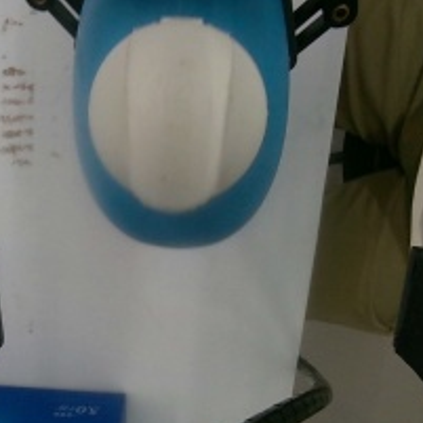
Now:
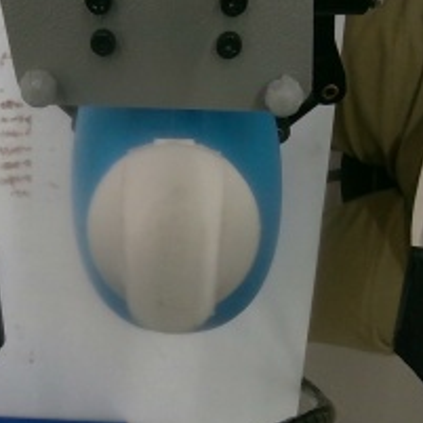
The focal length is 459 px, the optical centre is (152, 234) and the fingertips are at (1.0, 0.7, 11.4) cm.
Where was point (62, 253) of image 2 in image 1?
[62, 222]
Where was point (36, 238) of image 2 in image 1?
[37, 207]
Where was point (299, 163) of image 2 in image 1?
[302, 137]
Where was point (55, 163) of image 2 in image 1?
[57, 132]
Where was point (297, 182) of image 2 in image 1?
[300, 156]
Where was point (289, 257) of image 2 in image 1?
[289, 229]
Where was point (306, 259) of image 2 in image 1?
[306, 235]
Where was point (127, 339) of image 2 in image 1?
[125, 306]
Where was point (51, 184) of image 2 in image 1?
[53, 153]
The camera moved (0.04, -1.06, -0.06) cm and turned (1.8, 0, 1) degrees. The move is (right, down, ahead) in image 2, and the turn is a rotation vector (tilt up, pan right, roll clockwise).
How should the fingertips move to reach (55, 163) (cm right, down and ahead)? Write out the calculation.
Match in image 1: (57, 132)
Lens distortion: small
With the camera's turn undone = (57, 132) rotated by (-1.8, 0, -1) degrees = (56, 149)
Shift in y = 149 - 163 = -14 px
Pixels from centre = 149 - 234 = -85 px
Depth = (focal length * move down - pixels from centre * move ahead) / shift = (459 * (-1.06) - (-85) * (-0.06)) / (-14) = (-486.54 - 5.1) / (-14) = -491.64 / (-14) = 35.1 cm
Right of the camera = (x - centre x) * depth / focal length = (55 - 152) * 35.1 / 459 = -7.4 cm
Down from the camera = (y - centre y) * depth / focal length = (163 - 234) * 35.1 / 459 = -5.4 cm
From the fingertips = (right, down, depth) - fingertips = (-7.4, -5.4, 35.1) - (1.0, 0.7, 11.4) = (-8.4, -6.1, 23.7) cm
Between the fingers? no
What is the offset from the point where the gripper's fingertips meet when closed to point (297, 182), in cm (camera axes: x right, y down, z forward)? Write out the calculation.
Match in image 1: (300, 156)
Lens distortion: small
With the camera's turn undone = (300, 156) rotated by (-1.8, 0, -1) degrees = (298, 168)
Shift in y = 168 - 182 = -14 px
Pixels from centre = 168 - 234 = -66 px
Depth = (focal length * move down - pixels from centre * move ahead) / shift = (459 * (-1.06) - (-66) * (-0.06)) / (-14) = (-486.54 - 3.96) / (-14) = -490.5 / (-14) = 35.0 cm
Right of the camera = (x - centre x) * depth / focal length = (297 - 152) * 35.0 / 459 = 11.1 cm
Down from the camera = (y - centre y) * depth / focal length = (182 - 234) * 35.0 / 459 = -4.0 cm
From the fingertips = (right, down, depth) - fingertips = (11.1, -4.0, 35.0) - (1.0, 0.7, 11.4) = (10.1, -4.7, 23.6) cm
Between the fingers? no
